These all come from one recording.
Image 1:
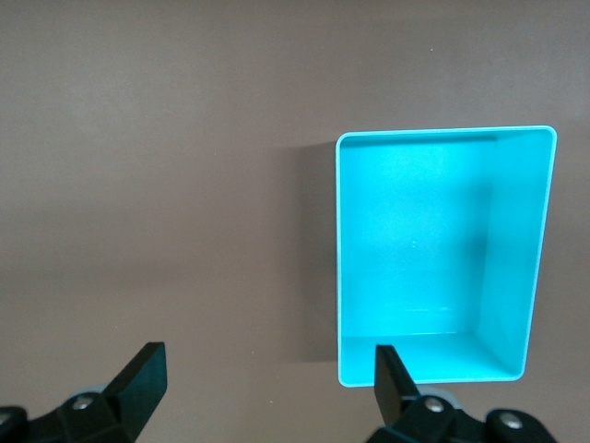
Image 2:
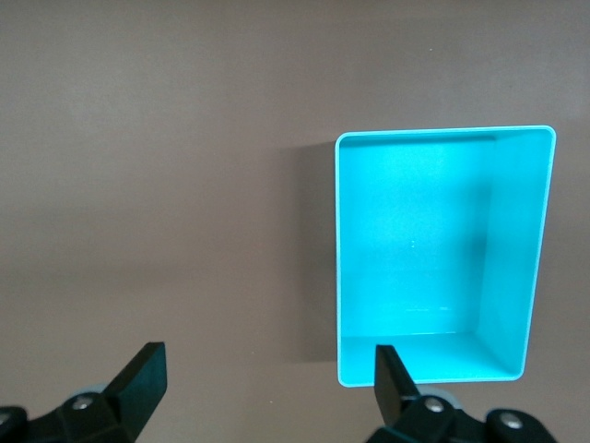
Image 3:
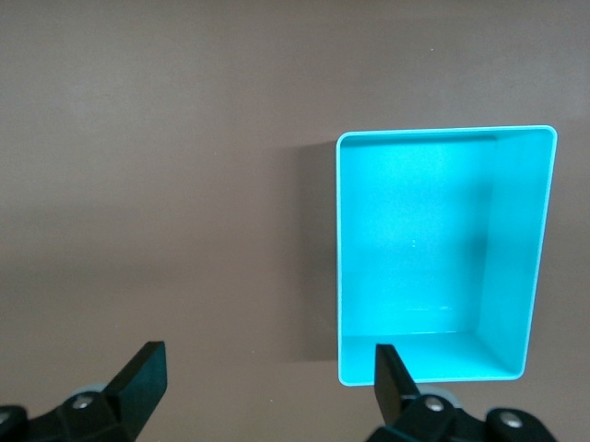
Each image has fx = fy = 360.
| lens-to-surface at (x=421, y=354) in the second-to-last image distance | 0.504 m |
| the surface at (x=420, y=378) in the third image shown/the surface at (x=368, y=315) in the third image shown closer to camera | the surface at (x=420, y=378) in the third image shown |
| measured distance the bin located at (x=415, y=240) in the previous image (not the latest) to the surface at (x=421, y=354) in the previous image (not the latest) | 0.163 m |
